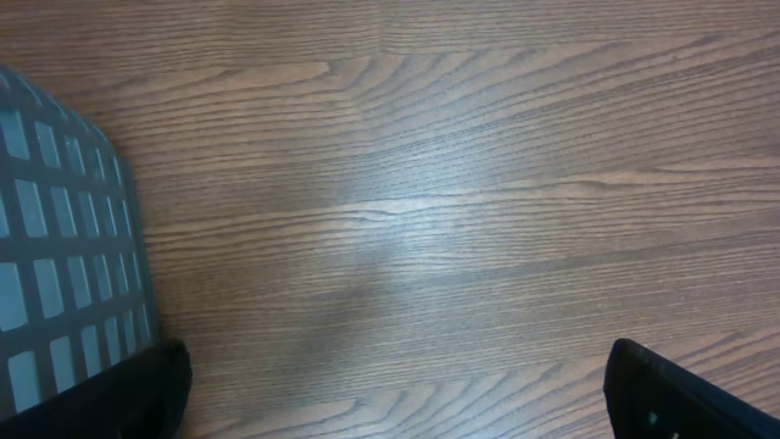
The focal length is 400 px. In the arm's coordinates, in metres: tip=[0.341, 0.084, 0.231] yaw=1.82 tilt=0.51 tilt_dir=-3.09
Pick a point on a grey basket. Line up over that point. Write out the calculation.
Grey basket: pixel (77, 298)
Spot straight below the gripper: (358, 274)
Error right in the picture: about -0.145 m
Error up in the picture: about -0.002 m
Picture right, in the arm's axes = (cos(yaw), sin(yaw)) = (cos(1.82), sin(1.82)) = (-0.247, 0.969)
Picture up, in the arm's axes = (-sin(yaw), cos(yaw)) = (-0.969, -0.247)
Move = error right * picture right + error up * picture up = -0.145 * (-0.247, 0.969) + (-0.002) * (-0.969, -0.247) = (0.038, -0.140) m
Target = tip + move = (0.341, 0.084) + (0.038, -0.140) = (0.379, -0.056) m
Distance to move = sqrt(0.038^2 + (-0.140)^2) = 0.145 m
Already lined up (within 0.02 m)? 0.145 >= 0.02, so no
